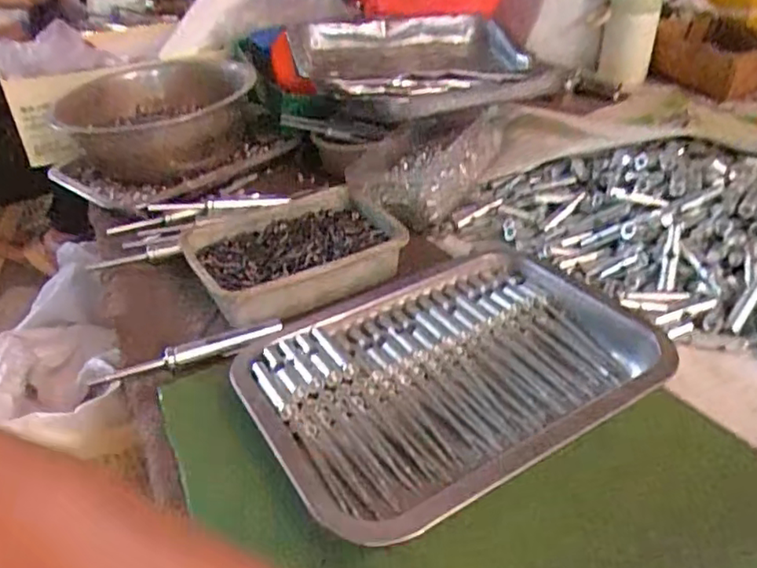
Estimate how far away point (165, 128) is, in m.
0.692
